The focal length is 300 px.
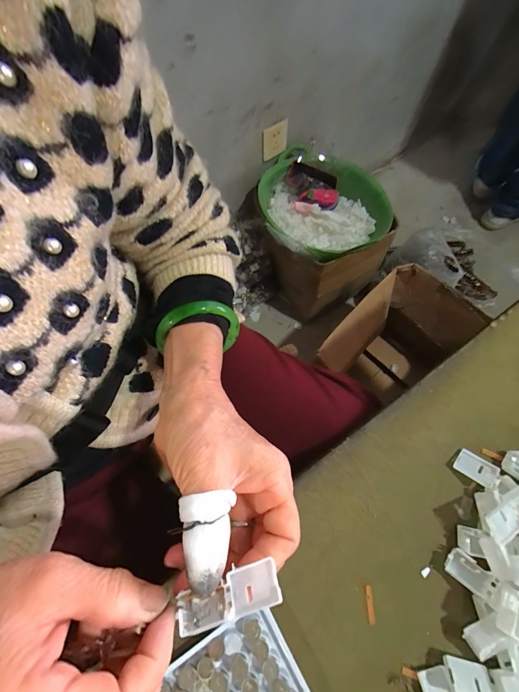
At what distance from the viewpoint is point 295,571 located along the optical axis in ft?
0.72

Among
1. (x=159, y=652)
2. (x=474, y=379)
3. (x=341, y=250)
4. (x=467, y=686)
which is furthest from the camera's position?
(x=341, y=250)

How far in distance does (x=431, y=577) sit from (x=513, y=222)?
1.49 m

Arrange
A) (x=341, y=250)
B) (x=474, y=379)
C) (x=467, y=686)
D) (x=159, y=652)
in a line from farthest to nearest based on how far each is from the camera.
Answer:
(x=341, y=250)
(x=474, y=379)
(x=467, y=686)
(x=159, y=652)

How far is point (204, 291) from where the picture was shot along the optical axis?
25.9 cm

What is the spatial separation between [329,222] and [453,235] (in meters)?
0.49

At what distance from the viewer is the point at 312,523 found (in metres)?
0.23

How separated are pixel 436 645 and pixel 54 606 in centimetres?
24.0

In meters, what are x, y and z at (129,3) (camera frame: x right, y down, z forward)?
(-0.061, -0.160, 0.140)

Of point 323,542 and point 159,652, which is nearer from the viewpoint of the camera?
point 159,652

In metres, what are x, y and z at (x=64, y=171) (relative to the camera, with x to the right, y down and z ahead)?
(-0.102, -0.091, 0.156)

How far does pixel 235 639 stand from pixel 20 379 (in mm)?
215

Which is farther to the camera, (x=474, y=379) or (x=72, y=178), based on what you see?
(x=474, y=379)

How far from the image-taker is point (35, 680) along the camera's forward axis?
0.376 feet

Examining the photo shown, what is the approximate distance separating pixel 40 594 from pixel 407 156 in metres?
2.43

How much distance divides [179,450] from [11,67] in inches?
7.61

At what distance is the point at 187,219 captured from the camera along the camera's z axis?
10.48 inches

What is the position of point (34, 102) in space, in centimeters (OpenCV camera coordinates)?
(-10.3, -11.1, 13.7)

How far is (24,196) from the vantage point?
0.14 meters

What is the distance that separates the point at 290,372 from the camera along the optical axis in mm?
313

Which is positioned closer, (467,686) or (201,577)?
(201,577)

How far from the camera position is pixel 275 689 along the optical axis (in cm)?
18.9

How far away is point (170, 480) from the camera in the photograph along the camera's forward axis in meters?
0.42
